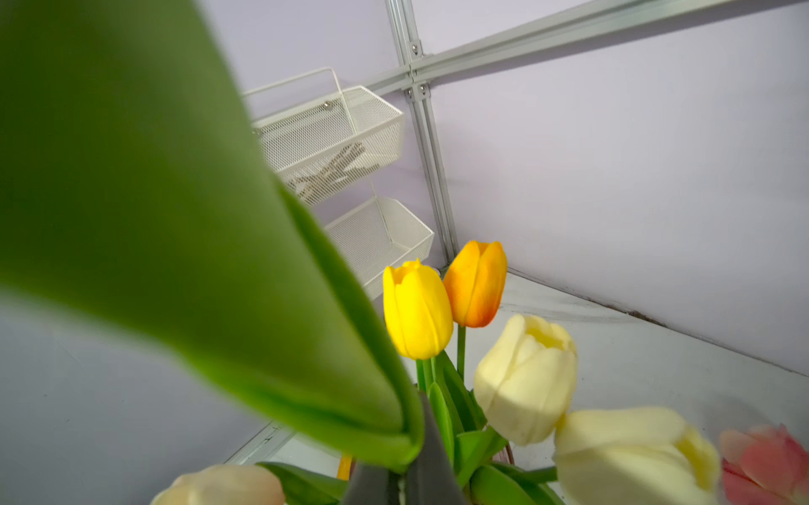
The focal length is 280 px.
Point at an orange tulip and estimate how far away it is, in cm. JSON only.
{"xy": [476, 274], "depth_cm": 14.1}
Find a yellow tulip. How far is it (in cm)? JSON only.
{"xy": [417, 302], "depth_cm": 13.3}
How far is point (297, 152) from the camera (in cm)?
42.2
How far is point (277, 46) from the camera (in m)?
0.40
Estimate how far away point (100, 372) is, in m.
0.36
